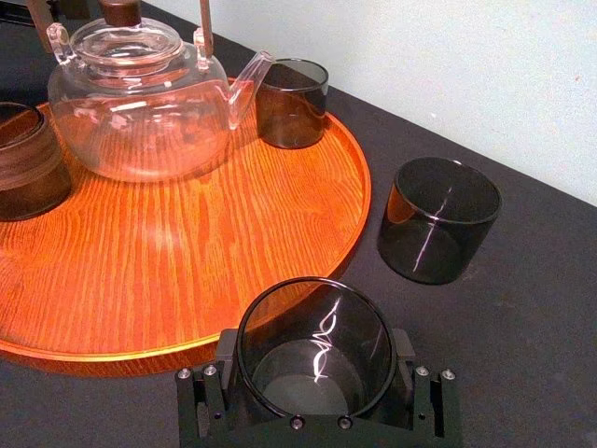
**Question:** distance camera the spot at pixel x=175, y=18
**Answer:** About 25.5 inches

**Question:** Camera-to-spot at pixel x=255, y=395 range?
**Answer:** About 5.9 inches

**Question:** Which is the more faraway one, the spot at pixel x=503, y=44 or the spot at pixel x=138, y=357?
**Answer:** The spot at pixel x=503, y=44

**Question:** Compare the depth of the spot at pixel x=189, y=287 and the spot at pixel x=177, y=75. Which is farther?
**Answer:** The spot at pixel x=177, y=75

